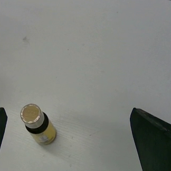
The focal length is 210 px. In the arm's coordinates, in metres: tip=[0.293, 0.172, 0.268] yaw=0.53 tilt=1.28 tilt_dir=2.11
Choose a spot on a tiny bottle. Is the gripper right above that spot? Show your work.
Tiny bottle: at (36, 125)
Spot straight below the gripper: (73, 153)
Error right in the picture: about -0.047 m
Error up in the picture: about 0.022 m
Picture right, in the arm's axes = (cos(yaw), sin(yaw)) = (cos(0.53), sin(0.53)) = (0.863, 0.506)
Picture up, in the arm's axes = (-sin(yaw), cos(yaw)) = (-0.506, 0.863)
Move = error right * picture right + error up * picture up = -0.047 * (0.863, 0.506) + 0.022 * (-0.506, 0.863) = (-0.052, -0.005) m
New position = tip + move = (0.293, 0.172) + (-0.052, -0.005) = (0.241, 0.167) m
Distance to move = sqrt((-0.052)^2 + (-0.005)^2) = 0.052 m
Lined up (within 0.02 m)? 0.052 >= 0.02, so no
